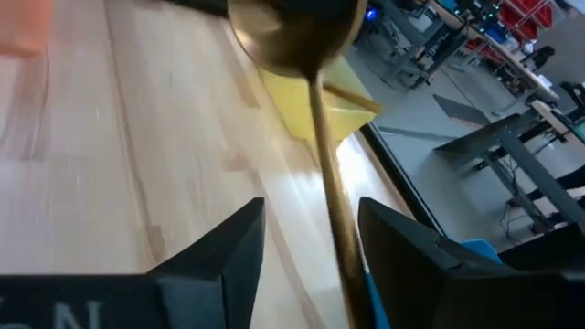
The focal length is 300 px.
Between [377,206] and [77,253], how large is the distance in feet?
0.660

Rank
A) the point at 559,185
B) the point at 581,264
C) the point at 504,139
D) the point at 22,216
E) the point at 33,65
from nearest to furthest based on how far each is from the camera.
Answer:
the point at 22,216 → the point at 33,65 → the point at 581,264 → the point at 559,185 → the point at 504,139

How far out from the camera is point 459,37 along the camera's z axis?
3.031 m

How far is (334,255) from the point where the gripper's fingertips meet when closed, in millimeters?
216

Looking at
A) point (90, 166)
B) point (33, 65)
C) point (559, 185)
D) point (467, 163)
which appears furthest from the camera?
point (467, 163)

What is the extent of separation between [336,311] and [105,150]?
0.247m

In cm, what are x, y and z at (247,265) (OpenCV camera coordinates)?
(-1.1, 2.6, 7.5)

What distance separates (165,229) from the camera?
0.772ft

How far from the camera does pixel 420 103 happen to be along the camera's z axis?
10.938 feet

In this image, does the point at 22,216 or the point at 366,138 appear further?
the point at 366,138

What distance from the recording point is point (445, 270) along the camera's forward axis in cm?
6.2

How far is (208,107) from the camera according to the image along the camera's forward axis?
345mm

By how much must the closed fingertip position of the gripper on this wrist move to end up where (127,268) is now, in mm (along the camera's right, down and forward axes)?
(-124, 56, 96)

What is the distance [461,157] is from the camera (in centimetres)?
276.9

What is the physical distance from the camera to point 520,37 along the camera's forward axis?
4438 mm

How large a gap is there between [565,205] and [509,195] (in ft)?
3.299

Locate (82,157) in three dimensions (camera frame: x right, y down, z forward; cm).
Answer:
(-16.6, -0.3, 23.5)

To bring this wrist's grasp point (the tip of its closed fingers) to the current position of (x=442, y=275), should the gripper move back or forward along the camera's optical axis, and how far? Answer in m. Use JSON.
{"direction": "back", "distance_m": 0.047}

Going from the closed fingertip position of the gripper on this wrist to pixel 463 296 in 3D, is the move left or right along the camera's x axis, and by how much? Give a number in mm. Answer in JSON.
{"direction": "right", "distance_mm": 23}

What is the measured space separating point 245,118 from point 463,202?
258.5 cm

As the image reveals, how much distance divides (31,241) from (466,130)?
4116 millimetres

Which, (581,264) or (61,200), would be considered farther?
(581,264)

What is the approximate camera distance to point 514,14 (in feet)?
14.244

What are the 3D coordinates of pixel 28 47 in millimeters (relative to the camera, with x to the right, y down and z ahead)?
(-226, -99, 254)

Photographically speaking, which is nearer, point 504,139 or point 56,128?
point 56,128

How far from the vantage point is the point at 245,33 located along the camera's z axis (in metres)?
0.114

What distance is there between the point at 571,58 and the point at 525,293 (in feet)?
19.893
